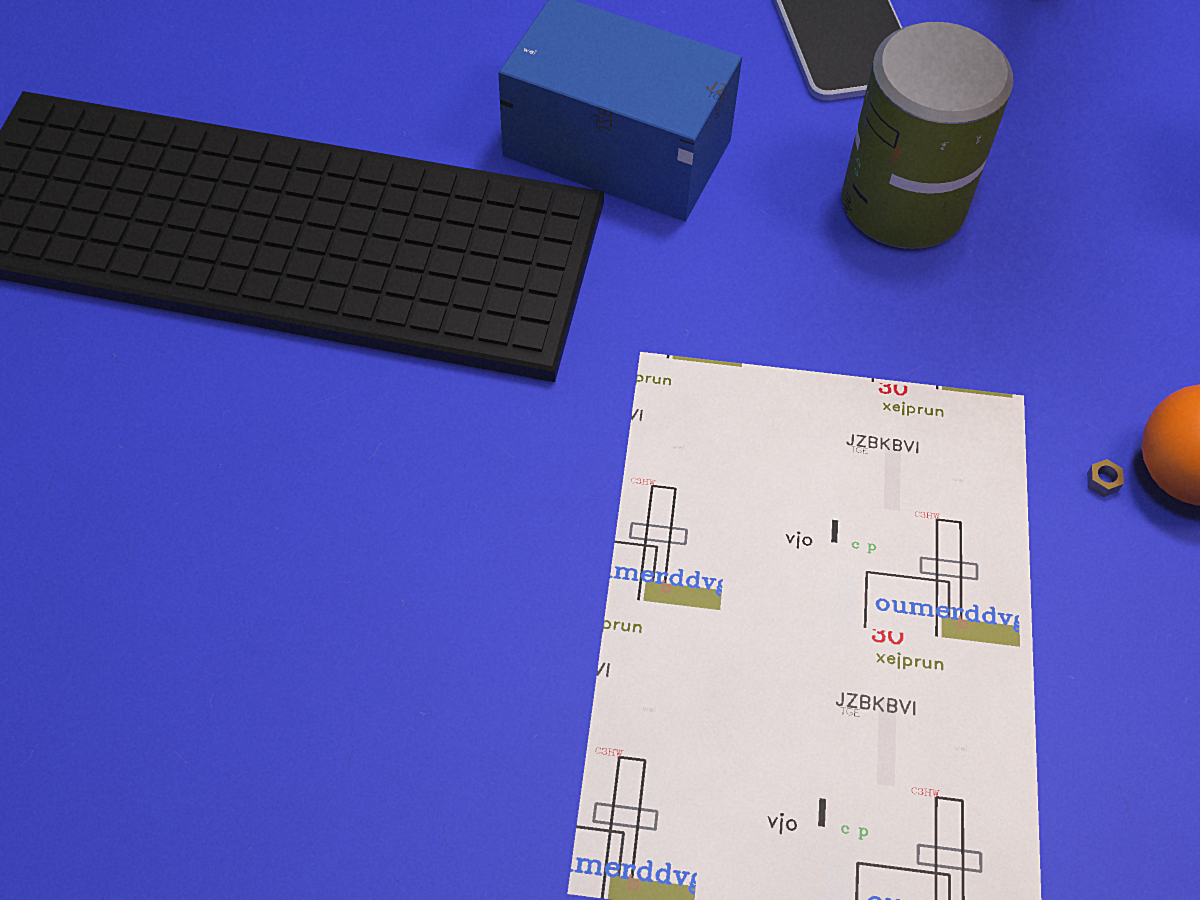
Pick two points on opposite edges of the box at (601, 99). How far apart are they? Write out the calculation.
True size ≈ 14.0 cm
Endpoints: (504, 64), (727, 144)
Size in pixels = √((727 - 504)² + (144 - 64)²) = 237 px
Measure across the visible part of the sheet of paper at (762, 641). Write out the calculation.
True size ≈ 20.9 cm
Endpoints: (604, 623), (1032, 672)
Size in pixels = √((1032 - 604)² + (672 - 623)²) = 431 px
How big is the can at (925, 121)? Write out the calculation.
True size ≈ 12.5 cm
Endpoints: (882, 242), (960, 25)
Size in pixels = √((960 - 882)² + (242 - 25)²) = 231 px
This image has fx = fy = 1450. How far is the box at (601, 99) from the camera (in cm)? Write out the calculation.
Distance from the camera = focal length · true size / size in pixels = 1450 · 14.0 / 237 = 85.7 cm
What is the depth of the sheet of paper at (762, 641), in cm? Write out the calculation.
Distance from the camera = focal length · true size / size in pixels = 1450 · 20.9 / 431 = 70.3 cm
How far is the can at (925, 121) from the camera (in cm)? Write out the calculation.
Distance from the camera = focal length · true size / size in pixels = 1450 · 12.5 / 231 = 78.5 cm
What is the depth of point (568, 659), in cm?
70.3
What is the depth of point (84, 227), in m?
0.81
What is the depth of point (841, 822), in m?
0.66
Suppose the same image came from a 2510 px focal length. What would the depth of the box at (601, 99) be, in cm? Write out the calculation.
Distance from the camera = focal length · true size / size in pixels = 2510 · 14.0 / 237 = 148.3 cm
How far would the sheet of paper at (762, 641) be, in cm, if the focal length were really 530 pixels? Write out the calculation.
Distance from the camera = focal length · true size / size in pixels = 530 · 20.9 / 431 = 25.7 cm
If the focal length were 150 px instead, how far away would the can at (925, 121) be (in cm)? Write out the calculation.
Distance from the camera = focal length · true size / size in pixels = 150 · 12.5 / 231 = 8.1 cm
